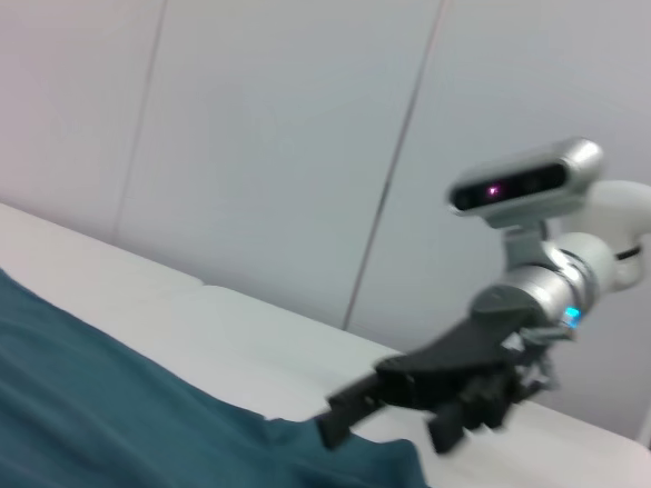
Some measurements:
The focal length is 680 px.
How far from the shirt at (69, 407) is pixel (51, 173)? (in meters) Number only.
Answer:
0.652
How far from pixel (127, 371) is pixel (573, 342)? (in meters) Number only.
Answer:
0.534
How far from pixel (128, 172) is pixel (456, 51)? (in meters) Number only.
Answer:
0.493
